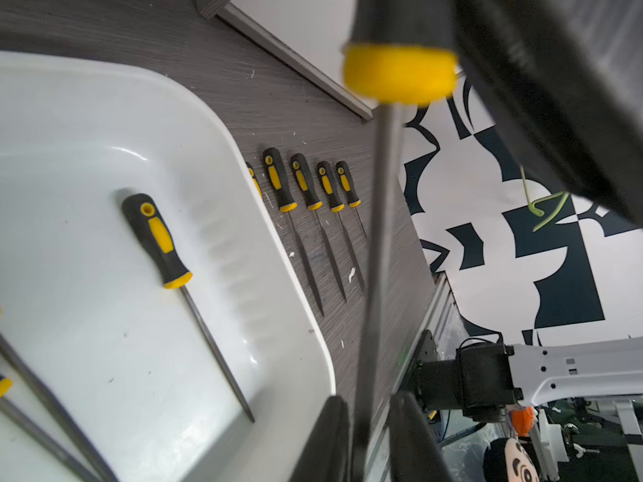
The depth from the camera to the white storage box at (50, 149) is 197 mm.
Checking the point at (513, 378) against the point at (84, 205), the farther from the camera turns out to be the point at (513, 378).
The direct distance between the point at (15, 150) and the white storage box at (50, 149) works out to 14 mm.
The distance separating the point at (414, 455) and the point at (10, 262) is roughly 203 mm.
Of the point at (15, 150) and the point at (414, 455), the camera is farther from the point at (15, 150).
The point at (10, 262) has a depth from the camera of 175 mm.
